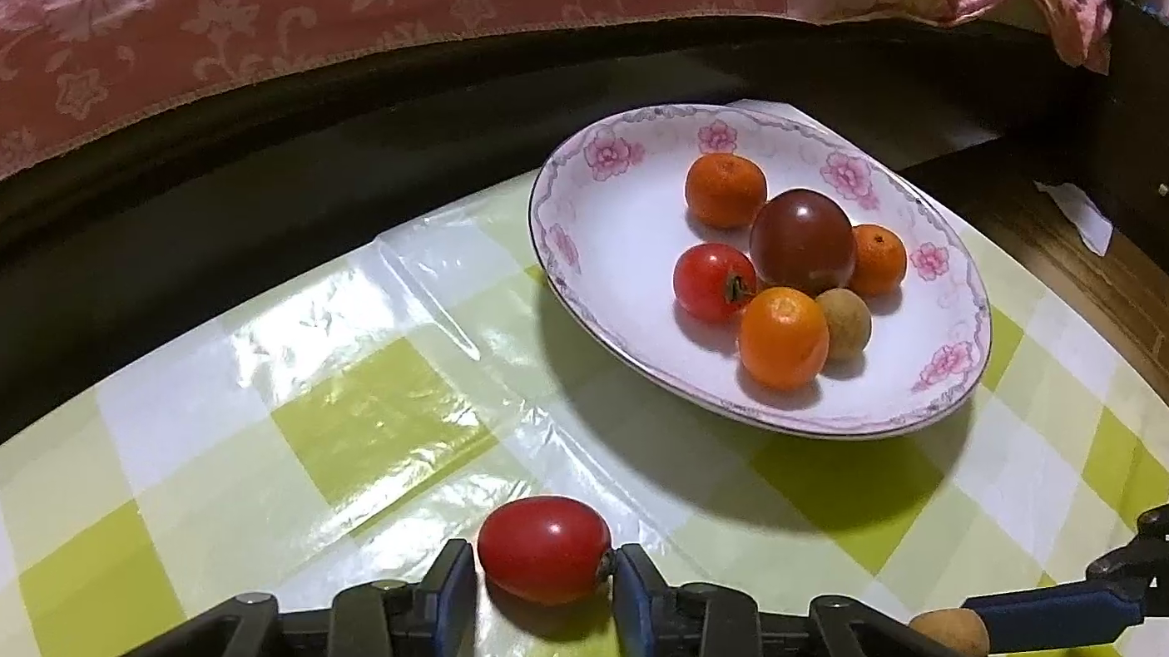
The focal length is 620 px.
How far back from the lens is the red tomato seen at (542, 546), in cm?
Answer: 14.5
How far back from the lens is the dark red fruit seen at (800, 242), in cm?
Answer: 20.1
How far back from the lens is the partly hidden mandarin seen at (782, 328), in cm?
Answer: 17.9
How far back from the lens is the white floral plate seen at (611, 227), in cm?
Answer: 23.7
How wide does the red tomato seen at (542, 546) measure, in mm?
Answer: 31
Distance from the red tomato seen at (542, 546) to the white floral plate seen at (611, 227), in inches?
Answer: 5.6
